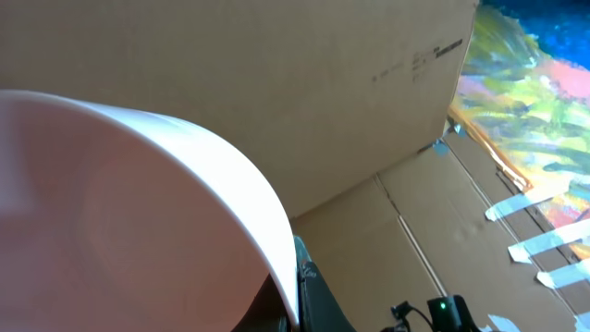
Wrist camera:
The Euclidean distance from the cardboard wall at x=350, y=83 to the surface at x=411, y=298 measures 833 millimetres.
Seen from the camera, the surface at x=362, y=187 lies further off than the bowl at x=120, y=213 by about 1152 millimetres.
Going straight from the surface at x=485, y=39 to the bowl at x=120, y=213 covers 1627 millimetres.
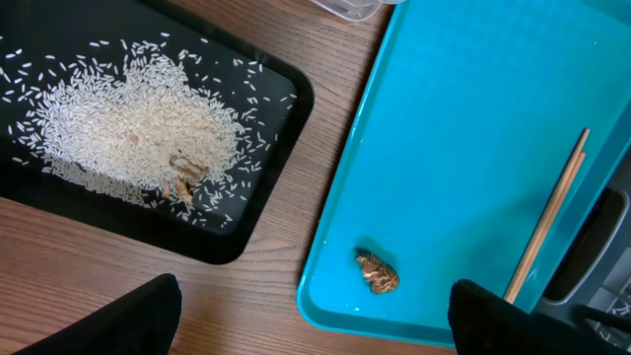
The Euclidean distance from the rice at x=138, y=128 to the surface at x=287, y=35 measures 150 millimetres.
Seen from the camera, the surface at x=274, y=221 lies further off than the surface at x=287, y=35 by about 54 millimetres.
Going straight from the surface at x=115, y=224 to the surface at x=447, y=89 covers 333 millimetres.
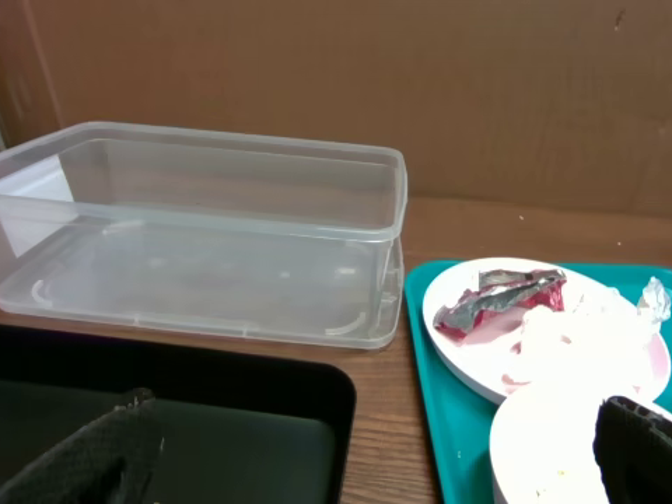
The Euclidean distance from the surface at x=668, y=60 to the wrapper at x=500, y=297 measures 390 millimetres.
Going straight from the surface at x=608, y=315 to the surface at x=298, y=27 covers 452 millimetres.
